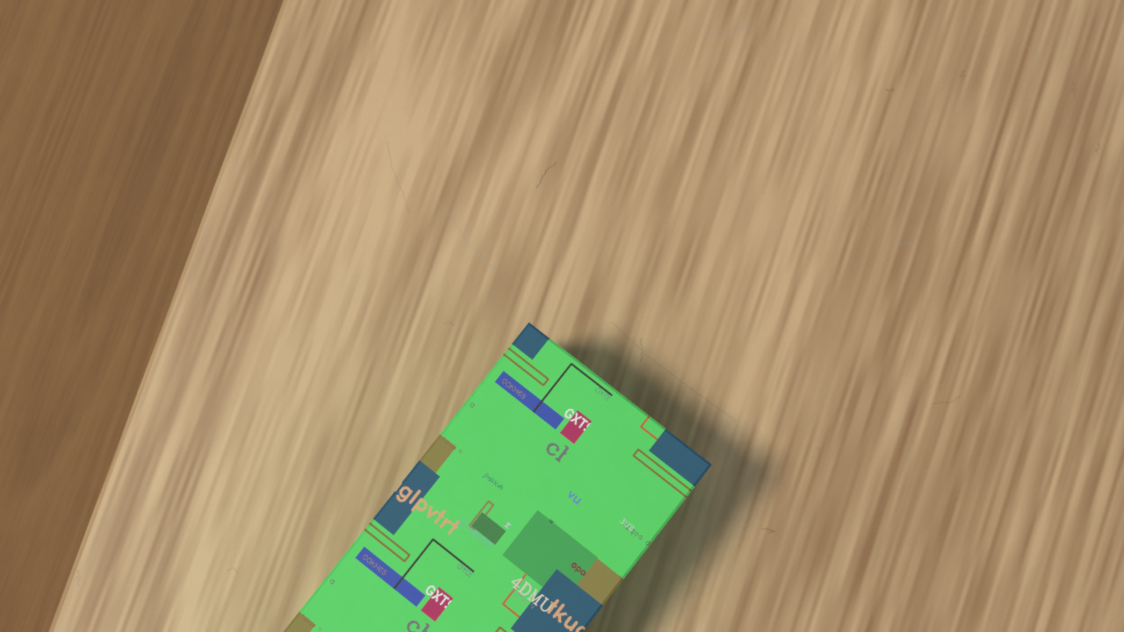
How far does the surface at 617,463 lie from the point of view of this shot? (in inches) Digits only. 22.1
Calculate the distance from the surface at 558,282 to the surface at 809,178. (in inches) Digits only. 3.8
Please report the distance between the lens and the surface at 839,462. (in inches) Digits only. 24.7
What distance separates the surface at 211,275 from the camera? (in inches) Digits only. 25.1
